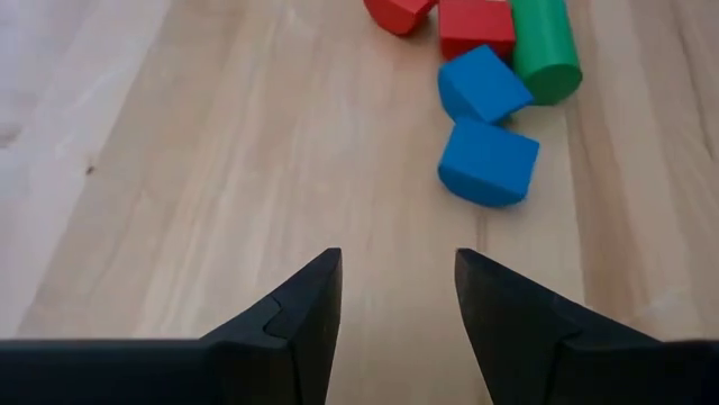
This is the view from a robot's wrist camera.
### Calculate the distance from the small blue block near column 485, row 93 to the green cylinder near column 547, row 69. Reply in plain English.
My estimate is 1.2 inches.

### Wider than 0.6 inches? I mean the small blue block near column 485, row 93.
Yes

